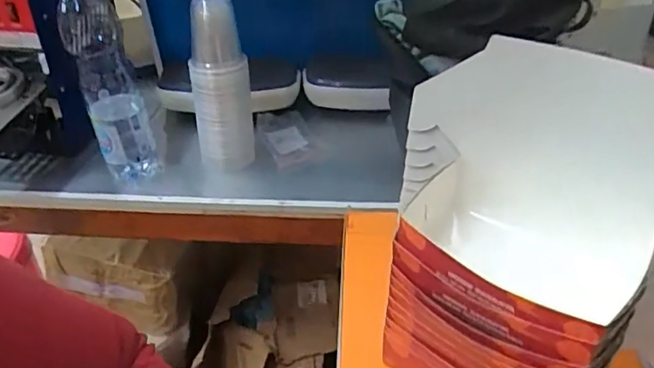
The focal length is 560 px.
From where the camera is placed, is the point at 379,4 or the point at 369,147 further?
the point at 369,147

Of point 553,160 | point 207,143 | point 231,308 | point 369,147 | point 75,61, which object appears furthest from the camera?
point 231,308

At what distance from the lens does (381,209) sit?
815 mm

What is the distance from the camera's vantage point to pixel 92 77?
0.812 meters

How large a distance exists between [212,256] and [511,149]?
1.132 meters

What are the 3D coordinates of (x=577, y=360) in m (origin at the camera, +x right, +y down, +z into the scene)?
(0.187, 0.132, 0.438)

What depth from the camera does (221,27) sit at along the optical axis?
869 mm

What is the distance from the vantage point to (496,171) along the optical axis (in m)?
0.568

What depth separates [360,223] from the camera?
31.39 inches

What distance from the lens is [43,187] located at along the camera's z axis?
86.1 centimetres

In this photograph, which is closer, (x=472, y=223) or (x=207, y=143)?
(x=472, y=223)

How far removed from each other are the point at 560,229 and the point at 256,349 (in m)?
0.867

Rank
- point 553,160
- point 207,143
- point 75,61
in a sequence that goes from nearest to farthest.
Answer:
1. point 553,160
2. point 75,61
3. point 207,143

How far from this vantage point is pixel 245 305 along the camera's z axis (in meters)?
1.309

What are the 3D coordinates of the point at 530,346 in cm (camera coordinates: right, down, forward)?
(16.0, 12.7, 45.7)

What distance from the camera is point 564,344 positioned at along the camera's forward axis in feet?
1.429

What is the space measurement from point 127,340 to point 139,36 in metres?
0.912

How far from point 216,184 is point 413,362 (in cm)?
47.5

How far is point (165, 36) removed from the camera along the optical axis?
0.954 m

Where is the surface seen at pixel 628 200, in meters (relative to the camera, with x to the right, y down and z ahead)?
(0.258, 0.014, 0.502)

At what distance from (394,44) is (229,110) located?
27.1 cm

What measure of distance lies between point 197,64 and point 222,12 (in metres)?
0.097
